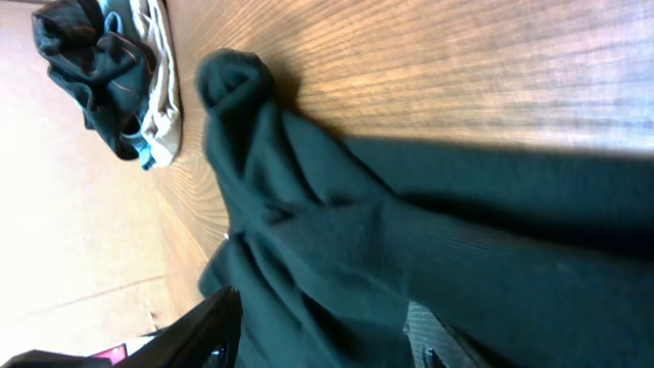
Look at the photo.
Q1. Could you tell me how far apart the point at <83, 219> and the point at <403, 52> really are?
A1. 94.1 centimeters

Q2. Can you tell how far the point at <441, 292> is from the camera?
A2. 9.1 centimeters

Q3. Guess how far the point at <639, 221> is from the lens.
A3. 6.6 centimeters

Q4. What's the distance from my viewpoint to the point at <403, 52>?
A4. 11.3 centimeters

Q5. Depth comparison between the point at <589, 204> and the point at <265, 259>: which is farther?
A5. the point at <265, 259>

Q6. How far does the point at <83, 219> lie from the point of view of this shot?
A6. 80.8 centimeters

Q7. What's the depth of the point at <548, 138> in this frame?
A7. 7.8 centimeters

